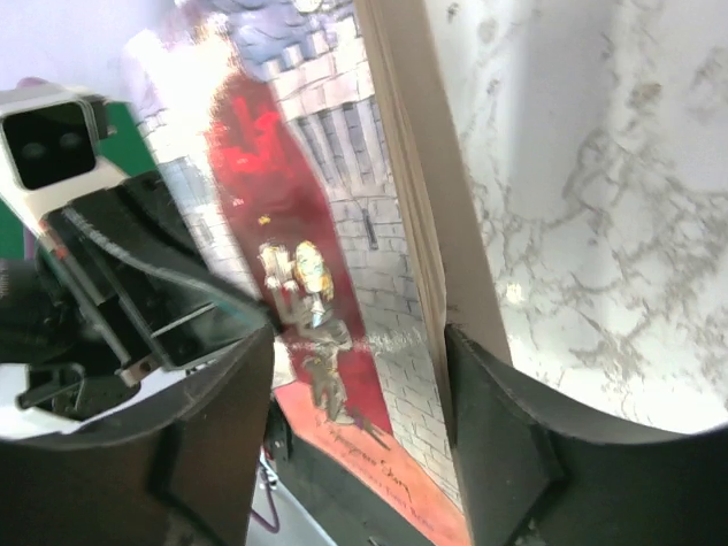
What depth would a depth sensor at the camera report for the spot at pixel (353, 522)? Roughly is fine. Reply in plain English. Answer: The spot at pixel (353, 522) has a depth from the camera of 43 centimetres.
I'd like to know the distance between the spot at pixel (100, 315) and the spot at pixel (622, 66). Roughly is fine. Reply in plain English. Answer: The distance from the spot at pixel (100, 315) to the spot at pixel (622, 66) is 27 centimetres.
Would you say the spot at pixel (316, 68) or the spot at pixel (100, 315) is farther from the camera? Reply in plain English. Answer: Of the spot at pixel (316, 68) and the spot at pixel (100, 315), the one sitting further away is the spot at pixel (100, 315).
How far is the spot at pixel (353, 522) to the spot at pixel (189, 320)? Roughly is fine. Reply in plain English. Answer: The segment joining the spot at pixel (353, 522) and the spot at pixel (189, 320) has a length of 31 centimetres.
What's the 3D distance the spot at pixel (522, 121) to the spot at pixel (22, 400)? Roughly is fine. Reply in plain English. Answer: The spot at pixel (522, 121) and the spot at pixel (22, 400) are 37 centimetres apart.
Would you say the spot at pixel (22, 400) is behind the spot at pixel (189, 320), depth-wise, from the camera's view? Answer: yes
